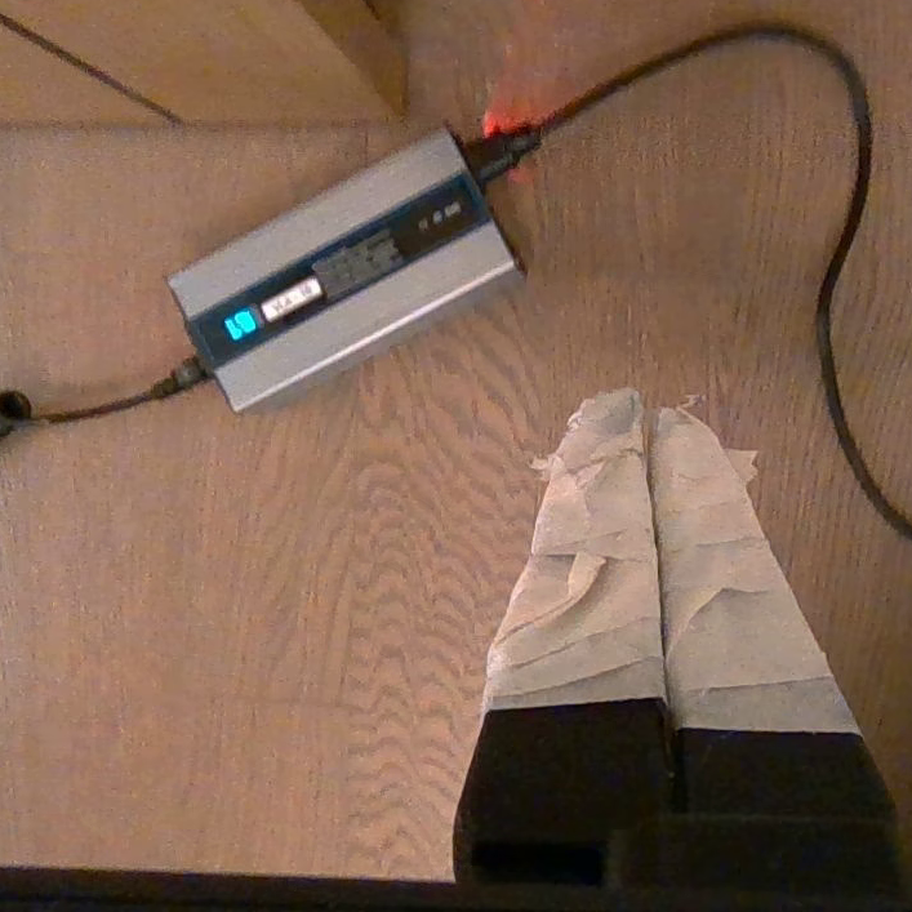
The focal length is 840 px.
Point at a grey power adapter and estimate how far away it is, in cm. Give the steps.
Pixel: (385, 252)
Opposite edges: (197, 350), (485, 202)
Apparent size = √((485 − 197)² + (350 − 202)²) = 324 px
Real size ≈ 22.0 cm
Depth = focal length × real size ÷ apparent size = 840 × 22.0 ÷ 324 = 57.0 cm
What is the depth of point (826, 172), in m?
0.59
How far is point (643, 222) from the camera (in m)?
0.60
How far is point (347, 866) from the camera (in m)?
0.67
